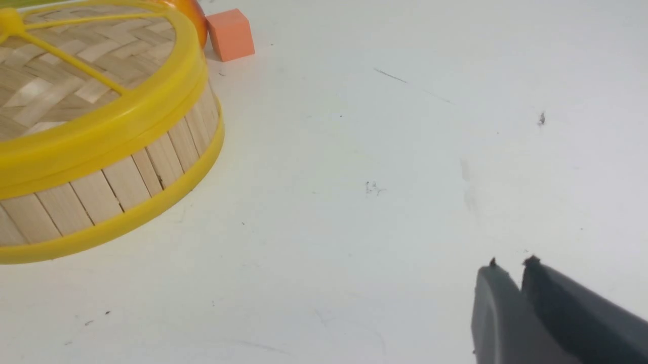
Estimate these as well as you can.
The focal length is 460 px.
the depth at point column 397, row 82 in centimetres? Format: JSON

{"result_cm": 42.1}

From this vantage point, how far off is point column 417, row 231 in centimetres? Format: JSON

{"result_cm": 29.3}

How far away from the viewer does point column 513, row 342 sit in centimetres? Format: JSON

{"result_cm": 8.4}

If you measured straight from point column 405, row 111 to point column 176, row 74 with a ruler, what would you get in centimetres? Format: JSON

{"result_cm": 18.5}

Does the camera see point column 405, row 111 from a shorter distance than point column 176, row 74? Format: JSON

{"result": false}

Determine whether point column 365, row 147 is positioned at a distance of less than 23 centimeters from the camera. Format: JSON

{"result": false}

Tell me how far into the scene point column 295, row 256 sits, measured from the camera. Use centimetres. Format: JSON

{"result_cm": 28.8}

